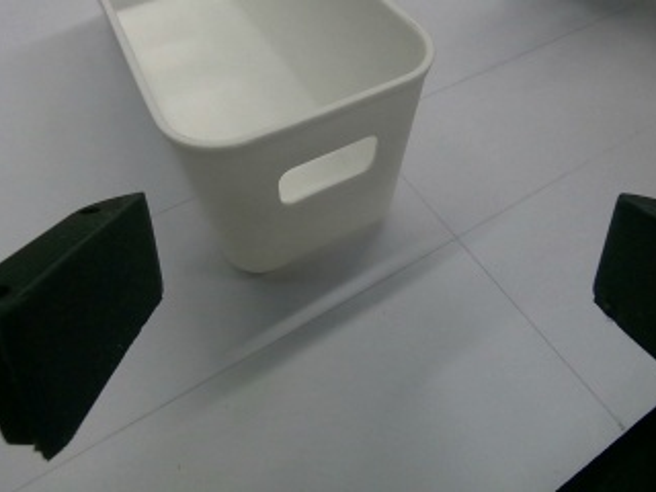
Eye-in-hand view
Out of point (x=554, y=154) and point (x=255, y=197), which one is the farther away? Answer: Of point (x=554, y=154) and point (x=255, y=197), the one farther from the camera is point (x=554, y=154).
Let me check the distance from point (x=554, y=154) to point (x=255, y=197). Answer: Point (x=554, y=154) and point (x=255, y=197) are 18.5 cm apart.
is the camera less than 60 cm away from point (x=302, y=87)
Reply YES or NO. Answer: YES.
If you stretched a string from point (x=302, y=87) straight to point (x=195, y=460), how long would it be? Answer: A straight line from point (x=302, y=87) to point (x=195, y=460) would be 21.2 cm long.
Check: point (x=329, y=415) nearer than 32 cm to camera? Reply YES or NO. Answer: YES.
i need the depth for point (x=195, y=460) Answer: The z-distance from the camera to point (x=195, y=460) is 17.2 cm.
